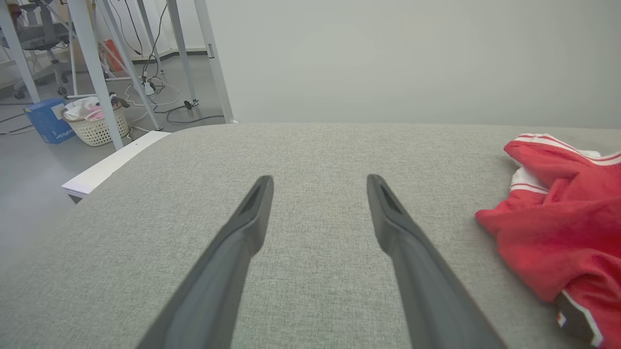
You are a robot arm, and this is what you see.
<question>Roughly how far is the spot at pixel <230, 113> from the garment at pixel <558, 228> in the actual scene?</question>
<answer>723 millimetres</answer>
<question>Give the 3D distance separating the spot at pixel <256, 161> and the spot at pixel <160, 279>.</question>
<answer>171 millimetres</answer>
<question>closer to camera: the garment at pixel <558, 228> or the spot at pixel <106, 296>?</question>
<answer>the garment at pixel <558, 228></answer>
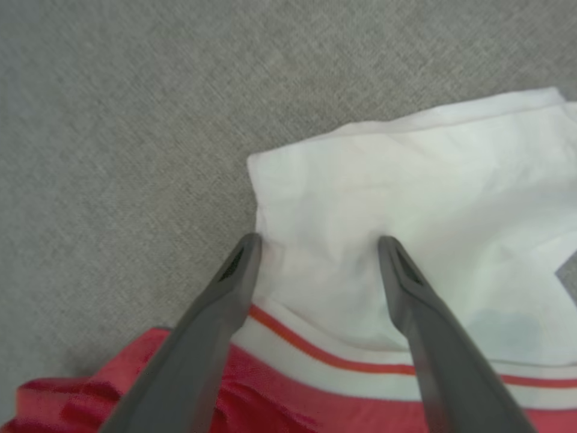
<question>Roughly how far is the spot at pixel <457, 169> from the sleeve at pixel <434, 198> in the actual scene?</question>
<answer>12 millimetres</answer>
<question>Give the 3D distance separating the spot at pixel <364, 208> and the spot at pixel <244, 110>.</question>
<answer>56 millimetres</answer>
